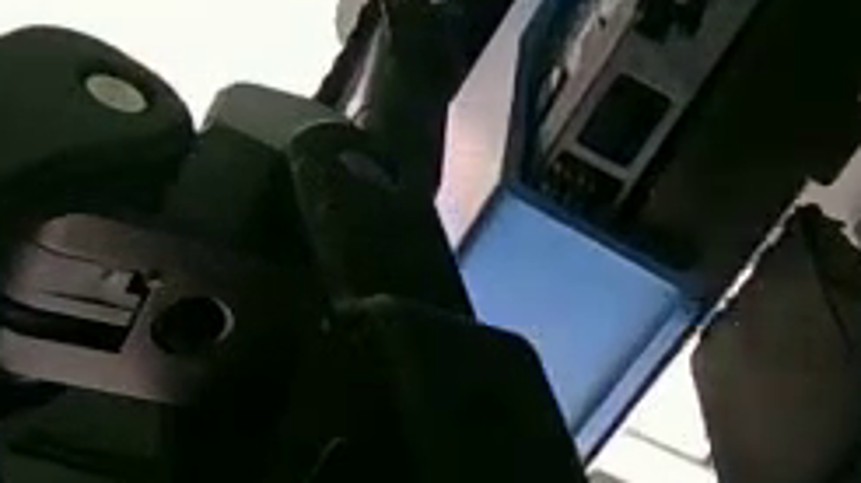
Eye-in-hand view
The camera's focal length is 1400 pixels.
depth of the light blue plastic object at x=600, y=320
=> 5.1 in
